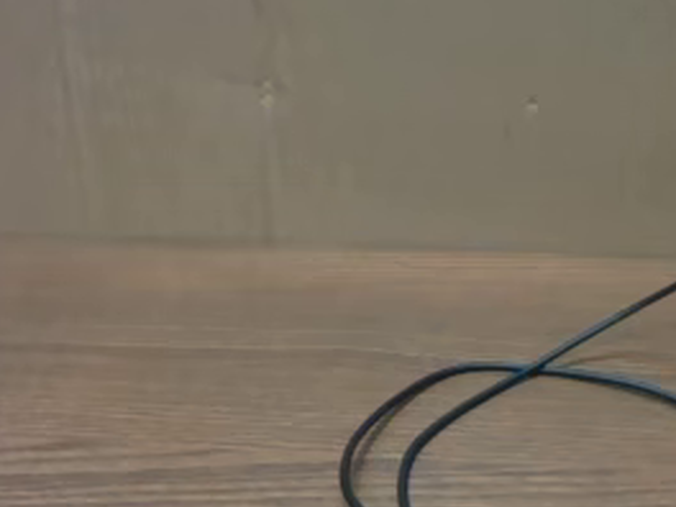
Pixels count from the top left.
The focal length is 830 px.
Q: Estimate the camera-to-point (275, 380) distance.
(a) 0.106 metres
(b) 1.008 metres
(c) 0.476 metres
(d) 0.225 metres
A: (c) 0.476 metres
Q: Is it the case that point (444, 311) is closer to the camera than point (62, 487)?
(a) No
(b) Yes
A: (a) No
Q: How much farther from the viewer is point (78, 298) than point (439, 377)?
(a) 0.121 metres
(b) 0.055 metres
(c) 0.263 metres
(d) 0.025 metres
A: (a) 0.121 metres
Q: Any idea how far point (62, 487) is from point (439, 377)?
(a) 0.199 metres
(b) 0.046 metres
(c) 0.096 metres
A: (a) 0.199 metres
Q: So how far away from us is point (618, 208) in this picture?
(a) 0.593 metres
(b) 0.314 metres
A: (a) 0.593 metres
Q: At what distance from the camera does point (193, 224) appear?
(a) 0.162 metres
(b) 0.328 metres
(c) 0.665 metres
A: (c) 0.665 metres
